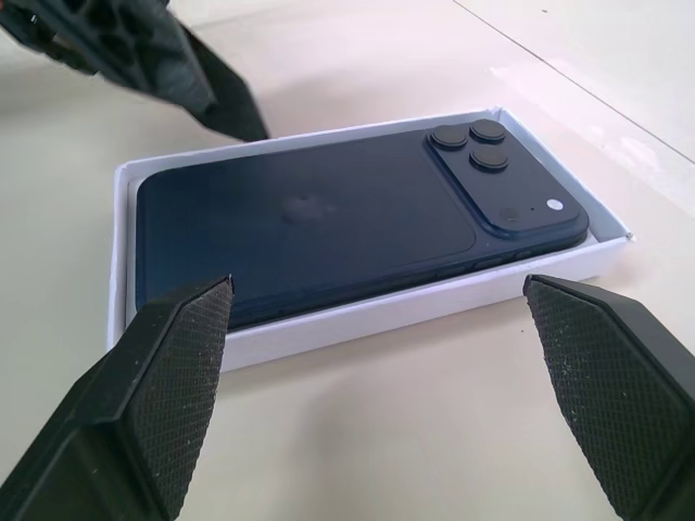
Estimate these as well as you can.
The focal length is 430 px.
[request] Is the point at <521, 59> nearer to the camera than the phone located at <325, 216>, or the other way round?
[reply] It's the phone located at <325, 216>.
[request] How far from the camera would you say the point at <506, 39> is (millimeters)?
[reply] 340 mm from the camera.
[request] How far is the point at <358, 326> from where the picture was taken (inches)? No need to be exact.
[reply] Roughly 6 in.
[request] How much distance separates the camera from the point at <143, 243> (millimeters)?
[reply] It's about 151 mm away.
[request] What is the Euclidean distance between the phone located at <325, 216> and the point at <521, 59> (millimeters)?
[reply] They're about 250 mm apart.
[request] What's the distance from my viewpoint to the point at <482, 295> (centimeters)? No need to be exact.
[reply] The camera is 15 cm from the point at <482, 295>.
